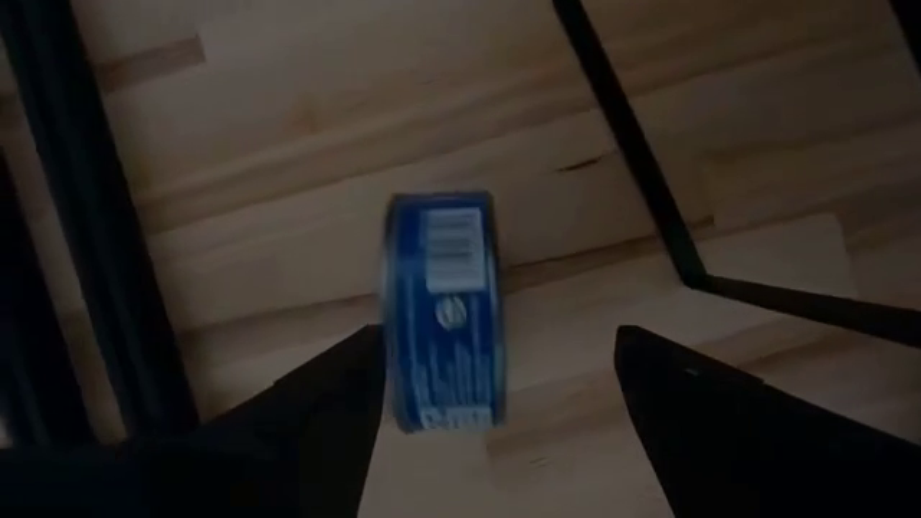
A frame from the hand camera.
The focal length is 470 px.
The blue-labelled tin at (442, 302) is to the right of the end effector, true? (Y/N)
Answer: N
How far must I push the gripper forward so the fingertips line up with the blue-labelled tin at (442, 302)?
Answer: 14 millimeters
